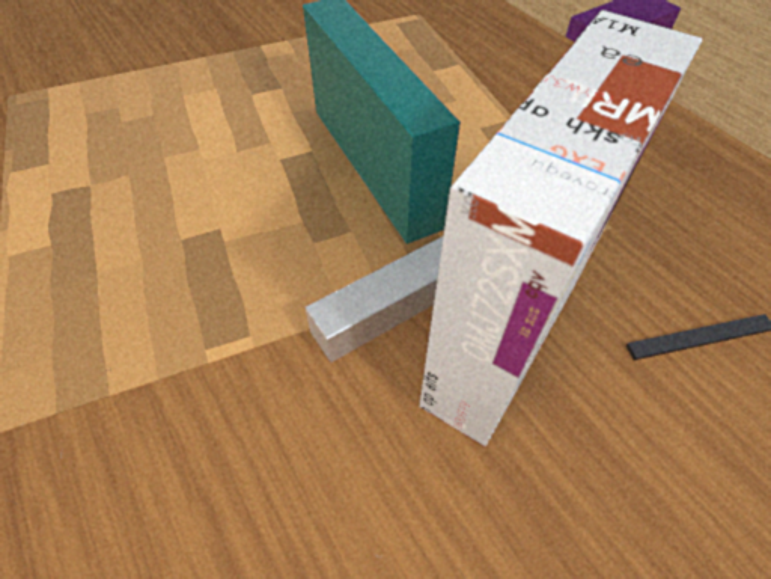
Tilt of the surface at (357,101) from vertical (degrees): 0°
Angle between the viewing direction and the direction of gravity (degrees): 36°
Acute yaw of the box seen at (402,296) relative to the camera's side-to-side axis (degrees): 33°
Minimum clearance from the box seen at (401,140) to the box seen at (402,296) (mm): 24 millimetres
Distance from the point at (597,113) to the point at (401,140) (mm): 146 millimetres
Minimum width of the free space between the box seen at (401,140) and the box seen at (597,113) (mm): 56 millimetres
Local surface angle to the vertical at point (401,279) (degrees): 90°
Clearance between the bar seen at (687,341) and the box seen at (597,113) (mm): 44 millimetres
